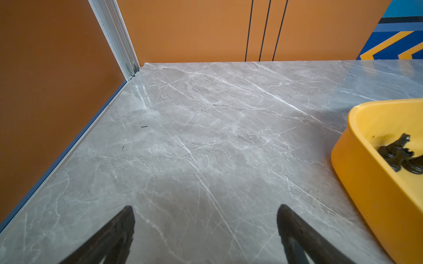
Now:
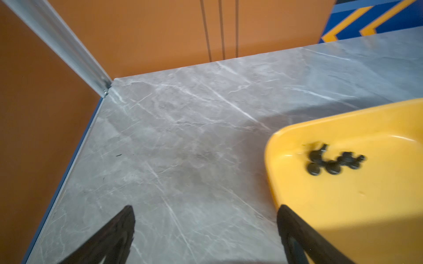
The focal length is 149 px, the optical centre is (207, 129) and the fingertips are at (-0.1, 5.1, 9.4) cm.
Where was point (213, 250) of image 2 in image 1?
[271, 247]
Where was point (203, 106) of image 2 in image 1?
[242, 94]
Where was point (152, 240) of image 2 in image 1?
[182, 224]
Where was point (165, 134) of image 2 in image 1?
[199, 113]
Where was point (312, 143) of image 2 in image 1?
[383, 136]
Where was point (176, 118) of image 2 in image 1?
[212, 101]
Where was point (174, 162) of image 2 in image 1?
[211, 140]
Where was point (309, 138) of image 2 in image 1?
[385, 127]
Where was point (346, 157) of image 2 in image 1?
out of view
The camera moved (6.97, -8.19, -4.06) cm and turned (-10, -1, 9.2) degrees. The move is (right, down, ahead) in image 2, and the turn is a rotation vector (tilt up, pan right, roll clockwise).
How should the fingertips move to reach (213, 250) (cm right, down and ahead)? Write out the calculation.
Same point in image 1: (271, 247)
Lens distortion: small
Without the rotation = (271, 247) rotated by (10, 1, -9.2) degrees = (282, 200)
Shift in x = 282 − 213 = 69 px
Pixels from centre = 282 − 207 = 75 px
Depth = (focal length × move right − pixels from centre × move ahead) ÷ shift = (149 × 6.97 − 75 × (-4.06)) ÷ 69 = (1038.53 − (-304.5)) ÷ 69 = 1343.03 ÷ 69 = 19.5 cm
Right of the camera ≈ 0.9 cm
Down from the camera ≈ 15.0 cm
Offset = (right, down, depth) − fingertips = (0.9, 15.0, 19.5) − (-0.1, 5.1, 9.4) = (1.0, 9.9, 10.1) cm
If I closed now, would that point be between the fingertips? no
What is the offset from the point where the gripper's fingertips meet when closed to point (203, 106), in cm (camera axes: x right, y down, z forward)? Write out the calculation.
Same point in image 1: (242, 94)
Lens distortion: small
Without the rotation = (242, 94) rotated by (10, 1, -9.2) degrees = (238, 59)
Shift in y = 59 − 106 = -47 px
Pixels from centre = 59 − 129 = -70 px
Depth = (focal length × move down − pixels from centre × move ahead) ÷ shift = (149 × (-8.19) − (-70) × (-4.06)) ÷ (-47) = (-1220.31 − 284.2) ÷ (-47) = -1504.51 ÷ (-47) = 32.0 cm
Right of the camera ≈ -0.7 cm
Down from the camera ≈ -4.5 cm
Offset = (right, down, depth) − fingertips = (-0.7, -4.5, 32.0) − (-0.1, 5.1, 9.4) = (-0.6, -9.6, 22.6) cm
If I closed now, would that point be between the fingertips? no
